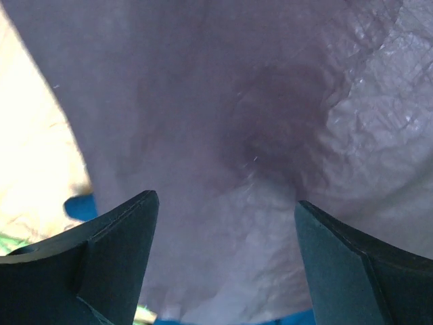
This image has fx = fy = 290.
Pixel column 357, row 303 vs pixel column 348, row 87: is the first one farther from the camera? No
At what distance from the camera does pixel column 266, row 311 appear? That's 210 mm.
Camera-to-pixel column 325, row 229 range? 102 mm or so.
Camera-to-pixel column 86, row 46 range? I'd say 170 mm.
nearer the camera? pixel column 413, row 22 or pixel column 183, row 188 Pixel column 413, row 22 is closer to the camera.
